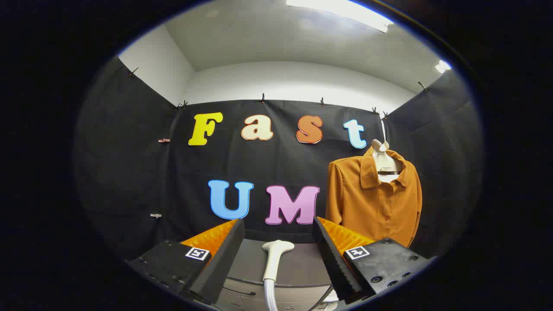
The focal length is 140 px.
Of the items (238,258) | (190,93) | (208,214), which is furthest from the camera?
(190,93)

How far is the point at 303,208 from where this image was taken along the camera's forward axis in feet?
3.03

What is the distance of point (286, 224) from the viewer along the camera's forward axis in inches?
35.05

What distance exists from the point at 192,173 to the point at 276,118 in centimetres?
84.8

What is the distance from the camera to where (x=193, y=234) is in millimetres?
836

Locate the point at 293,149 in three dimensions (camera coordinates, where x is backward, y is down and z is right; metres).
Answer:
(-1.039, -0.100, 0.104)

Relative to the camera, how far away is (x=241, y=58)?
128.1cm

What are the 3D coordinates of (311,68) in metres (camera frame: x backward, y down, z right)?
(-1.322, -1.281, 0.383)

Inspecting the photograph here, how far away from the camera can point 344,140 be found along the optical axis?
1.07 metres

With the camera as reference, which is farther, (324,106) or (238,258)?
(324,106)

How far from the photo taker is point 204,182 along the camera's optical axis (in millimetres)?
951

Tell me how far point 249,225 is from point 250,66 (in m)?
1.91

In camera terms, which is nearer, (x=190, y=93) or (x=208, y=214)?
(x=208, y=214)

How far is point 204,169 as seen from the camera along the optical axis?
97.1 cm

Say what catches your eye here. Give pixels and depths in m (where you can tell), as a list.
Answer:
- orange button-up shirt [373,201]: 0.379 m
- grey table [298,263]: 0.348 m
- white hanger [382,151]

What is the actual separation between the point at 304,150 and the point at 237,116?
0.63m

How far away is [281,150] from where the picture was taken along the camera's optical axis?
1.03 metres

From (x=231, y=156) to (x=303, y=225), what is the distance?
77.4 centimetres
